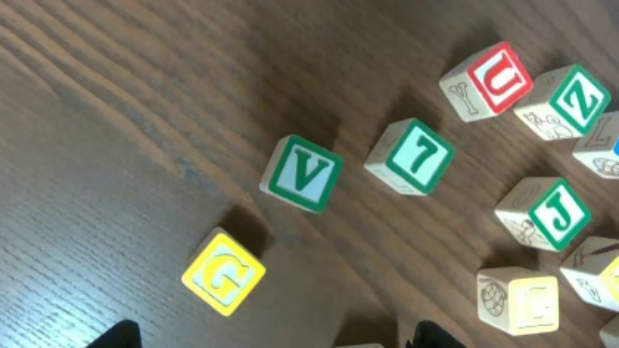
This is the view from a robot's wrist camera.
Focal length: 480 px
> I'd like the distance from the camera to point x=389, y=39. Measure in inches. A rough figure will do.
~11 in.
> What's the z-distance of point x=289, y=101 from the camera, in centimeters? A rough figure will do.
~26 cm.
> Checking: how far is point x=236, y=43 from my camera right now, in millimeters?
~258 mm.
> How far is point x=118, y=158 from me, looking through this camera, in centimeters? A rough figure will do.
~24 cm.
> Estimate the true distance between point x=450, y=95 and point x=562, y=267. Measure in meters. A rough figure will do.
~0.13 m.
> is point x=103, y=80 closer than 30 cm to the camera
Yes.
